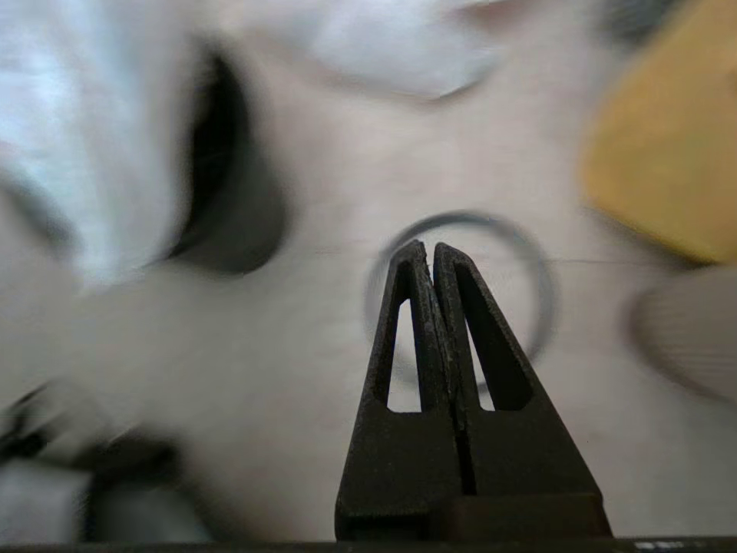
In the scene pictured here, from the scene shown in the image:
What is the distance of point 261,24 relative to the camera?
2.374ft

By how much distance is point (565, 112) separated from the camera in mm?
712

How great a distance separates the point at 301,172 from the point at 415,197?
17.4 centimetres

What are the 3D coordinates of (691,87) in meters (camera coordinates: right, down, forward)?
(0.332, -0.194, 0.485)

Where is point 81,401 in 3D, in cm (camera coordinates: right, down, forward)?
(-40.8, 17.8, 71.6)

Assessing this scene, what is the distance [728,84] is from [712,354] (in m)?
0.26

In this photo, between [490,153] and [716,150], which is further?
[490,153]

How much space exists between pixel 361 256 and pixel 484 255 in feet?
0.57

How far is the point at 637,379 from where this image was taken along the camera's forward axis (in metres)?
0.66

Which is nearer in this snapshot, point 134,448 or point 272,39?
point 134,448

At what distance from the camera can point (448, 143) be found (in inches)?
28.45

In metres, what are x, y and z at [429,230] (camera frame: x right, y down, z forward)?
(0.088, -0.067, 0.706)

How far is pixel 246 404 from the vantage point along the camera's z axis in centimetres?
69.5

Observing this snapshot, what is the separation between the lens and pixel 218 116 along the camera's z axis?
25.63 inches

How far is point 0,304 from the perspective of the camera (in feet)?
2.46

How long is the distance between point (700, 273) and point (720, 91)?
19.8cm

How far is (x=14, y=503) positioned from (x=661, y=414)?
29.11 inches

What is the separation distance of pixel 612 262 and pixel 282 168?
0.50 m

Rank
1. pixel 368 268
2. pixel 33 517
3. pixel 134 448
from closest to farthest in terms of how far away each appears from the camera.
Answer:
1. pixel 33 517
2. pixel 134 448
3. pixel 368 268

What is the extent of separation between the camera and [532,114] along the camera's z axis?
716 mm

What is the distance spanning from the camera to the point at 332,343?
698 mm

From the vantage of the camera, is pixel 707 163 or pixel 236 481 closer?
pixel 707 163

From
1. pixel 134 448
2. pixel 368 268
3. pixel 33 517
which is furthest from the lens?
pixel 368 268
